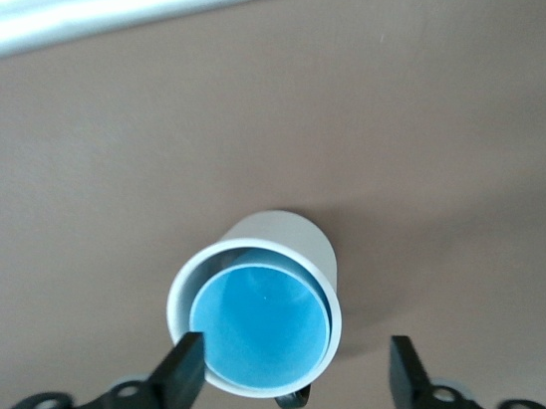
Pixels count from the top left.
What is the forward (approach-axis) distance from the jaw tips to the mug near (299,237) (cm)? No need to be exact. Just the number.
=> 6
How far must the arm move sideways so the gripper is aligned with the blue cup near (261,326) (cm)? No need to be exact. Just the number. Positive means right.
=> -3
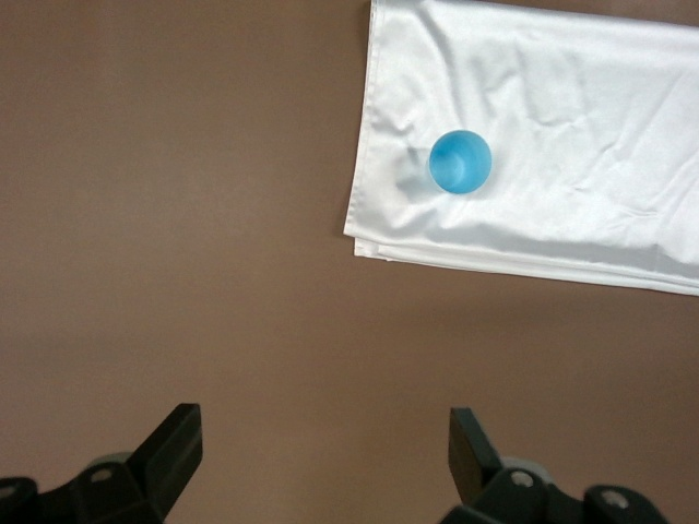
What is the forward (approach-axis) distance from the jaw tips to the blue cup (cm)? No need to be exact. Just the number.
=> 35
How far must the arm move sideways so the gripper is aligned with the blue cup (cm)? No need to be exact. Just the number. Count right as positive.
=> 14
